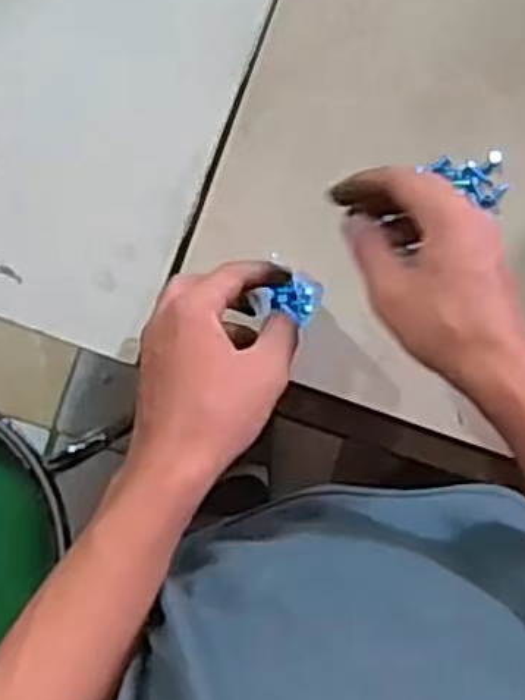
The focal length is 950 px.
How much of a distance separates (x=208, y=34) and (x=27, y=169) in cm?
15.8

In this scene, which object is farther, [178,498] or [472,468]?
[472,468]

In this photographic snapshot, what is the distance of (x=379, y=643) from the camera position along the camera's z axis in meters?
0.378

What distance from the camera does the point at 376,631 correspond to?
388mm

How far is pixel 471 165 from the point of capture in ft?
2.115

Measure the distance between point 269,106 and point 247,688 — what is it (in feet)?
1.365

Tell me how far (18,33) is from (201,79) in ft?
0.435

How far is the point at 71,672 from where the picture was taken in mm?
408

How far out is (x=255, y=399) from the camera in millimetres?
500

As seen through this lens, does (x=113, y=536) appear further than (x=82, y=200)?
No

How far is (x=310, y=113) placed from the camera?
2.128 ft

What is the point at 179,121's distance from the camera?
25.68 inches

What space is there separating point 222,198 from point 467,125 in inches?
7.08

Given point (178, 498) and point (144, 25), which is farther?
point (144, 25)

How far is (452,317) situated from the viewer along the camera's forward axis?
1.539ft

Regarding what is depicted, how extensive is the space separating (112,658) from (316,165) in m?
0.362

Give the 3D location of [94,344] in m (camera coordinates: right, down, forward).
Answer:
(-0.114, -0.005, 0.653)

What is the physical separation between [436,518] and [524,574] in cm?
8.7

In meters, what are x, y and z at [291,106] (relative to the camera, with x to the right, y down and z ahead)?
(0.020, -0.170, 0.648)

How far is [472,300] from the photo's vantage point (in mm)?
476

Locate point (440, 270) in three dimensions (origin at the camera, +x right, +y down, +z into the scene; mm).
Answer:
(91, -41, 481)
